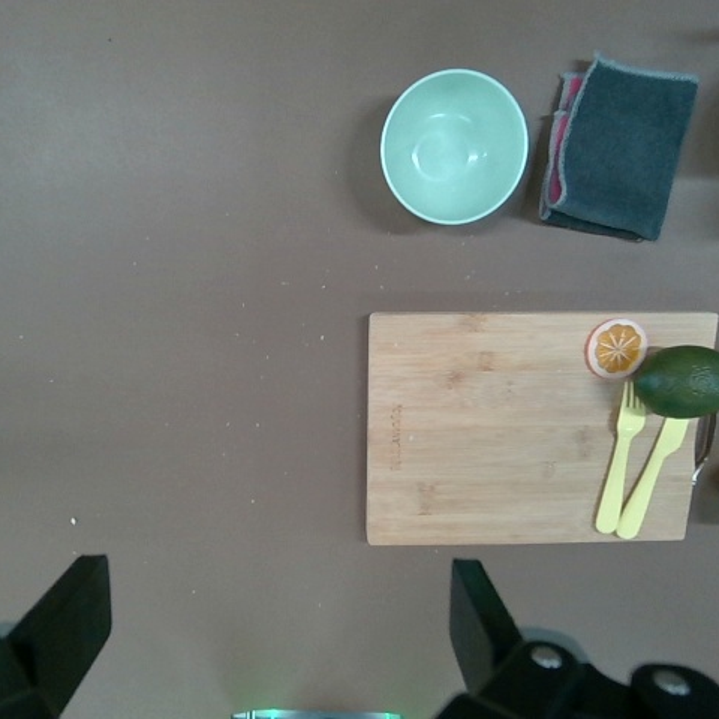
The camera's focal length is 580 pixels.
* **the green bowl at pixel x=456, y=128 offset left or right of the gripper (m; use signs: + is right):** 0.128
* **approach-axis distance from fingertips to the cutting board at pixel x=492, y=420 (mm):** 397
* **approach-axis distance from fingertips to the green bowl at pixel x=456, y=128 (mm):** 362
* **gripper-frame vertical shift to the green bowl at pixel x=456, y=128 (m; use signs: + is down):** -0.222
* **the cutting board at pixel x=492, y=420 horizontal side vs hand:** right
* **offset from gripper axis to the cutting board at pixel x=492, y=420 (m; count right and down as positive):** [0.178, 0.043]
